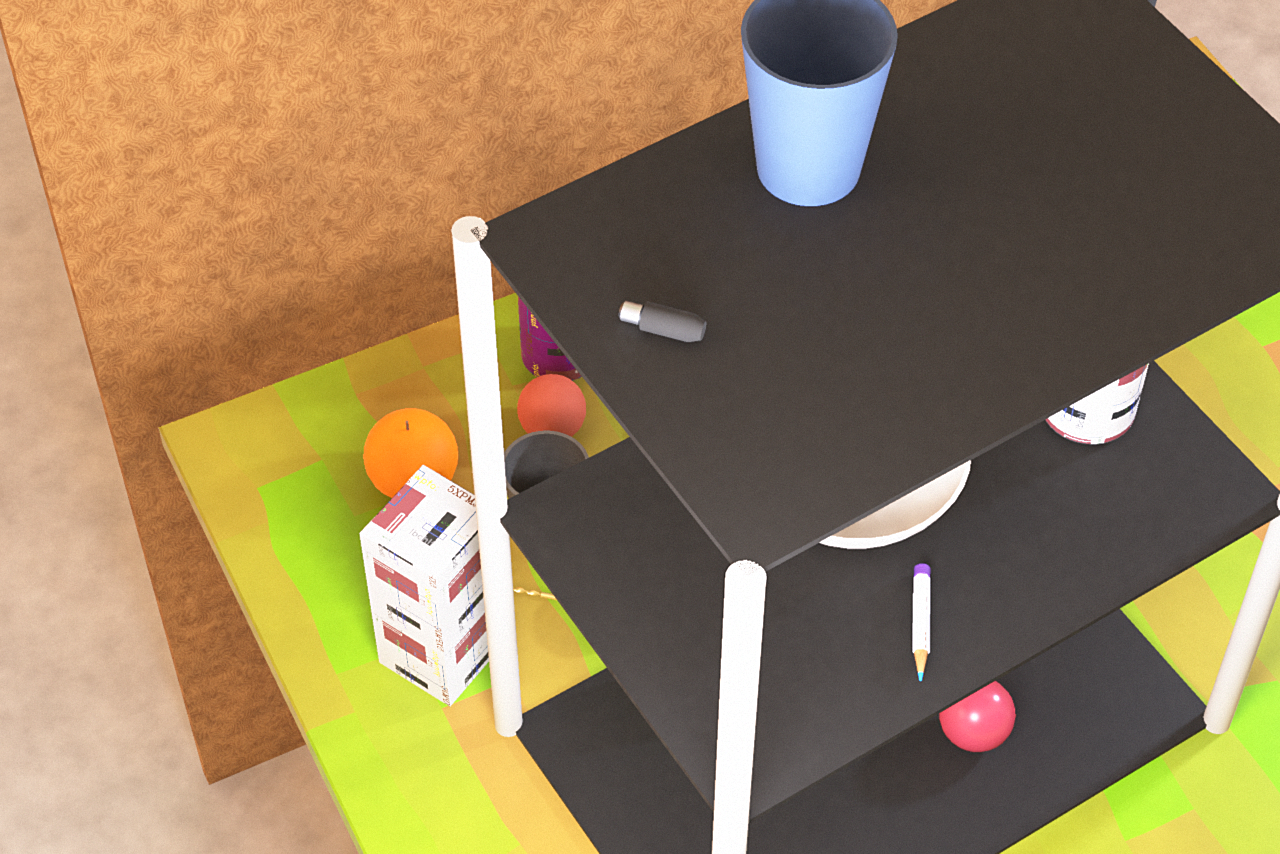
the cup at pixel (810, 119) depth (from camera): 1.5 m
the ball at pixel (551, 405) depth (from camera): 2.1 m
the spot at (251, 168) depth (from camera): 2.3 m
the spot at (777, 477) depth (from camera): 1.4 m
the spot at (205, 798) depth (from camera): 3.0 m
